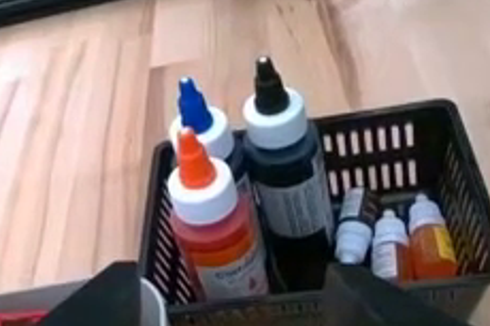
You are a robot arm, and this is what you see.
Q1. which direction does the tiny bottle @ (393, 239) need to be dragged to reach the white cap @ (275, 131), right or left? Answer in JSON.
A1. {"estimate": "left"}

Q2. hey, quick one: which side does the basket @ (397, 150) need to scoot toward to be centred horizontally in the picture? Answer in JSON.
A2. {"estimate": "left"}

Q3. Versus the small bottle @ (214, 222), is the tiny bottle @ (393, 239) further right or further left in the image? Answer in JSON.
A3. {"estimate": "right"}

Q4. In the image, should the small bottle @ (214, 222) move up or down to reach the basket @ (397, 150)? Answer in JSON.
A4. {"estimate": "up"}

Q5. To get to the tiny bottle @ (393, 239), what vertical direction in the photo does the basket @ (397, 150) need to move in? Answer in JSON.
A5. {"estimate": "down"}

Q6. is the white cap @ (275, 131) down or up from the small bottle @ (214, 222) in the photo? one word answer
Answer in JSON.
A6. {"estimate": "up"}

Q7. Quick check: is the small bottle @ (214, 222) less than 1.3 centimetres wide? Answer in JSON.
A7. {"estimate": false}

